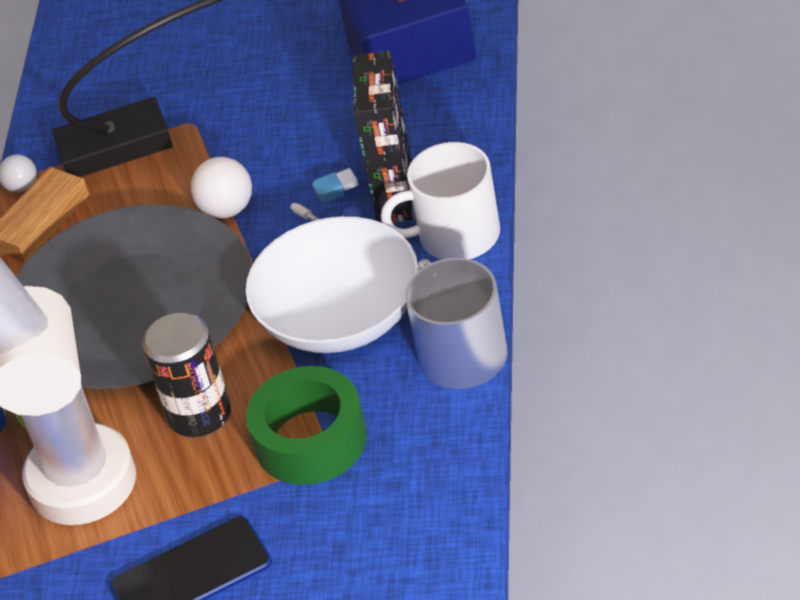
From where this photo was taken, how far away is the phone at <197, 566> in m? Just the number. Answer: 2.23
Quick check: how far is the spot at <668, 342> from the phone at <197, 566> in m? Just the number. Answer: 1.31
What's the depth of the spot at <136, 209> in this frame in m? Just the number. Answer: 2.56
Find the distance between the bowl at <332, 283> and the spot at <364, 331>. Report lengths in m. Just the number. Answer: 0.14
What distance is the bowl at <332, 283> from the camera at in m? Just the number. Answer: 2.47
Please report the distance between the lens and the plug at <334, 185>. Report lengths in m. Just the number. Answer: 2.56
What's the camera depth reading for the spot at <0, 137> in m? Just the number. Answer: 3.93
